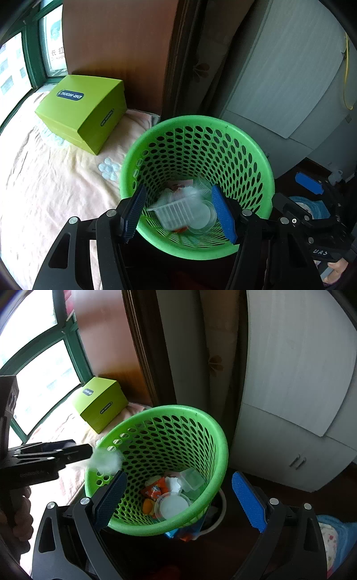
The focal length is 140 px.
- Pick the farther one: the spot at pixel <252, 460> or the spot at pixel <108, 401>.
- The spot at pixel <252, 460>.
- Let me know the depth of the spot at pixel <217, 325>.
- 366 mm.
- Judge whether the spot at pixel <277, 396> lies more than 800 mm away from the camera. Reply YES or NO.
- NO.
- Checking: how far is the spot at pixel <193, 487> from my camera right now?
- 351 mm.
